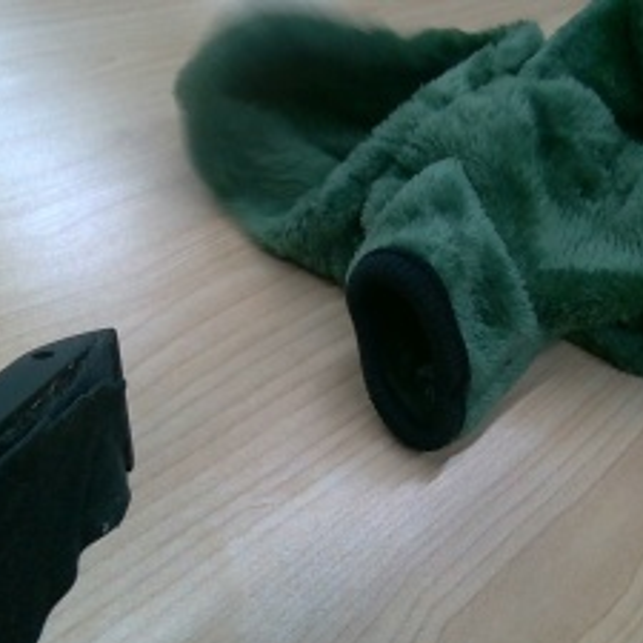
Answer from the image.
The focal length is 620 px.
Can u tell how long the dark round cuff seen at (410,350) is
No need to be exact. 5 cm
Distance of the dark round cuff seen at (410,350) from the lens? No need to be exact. 17 cm
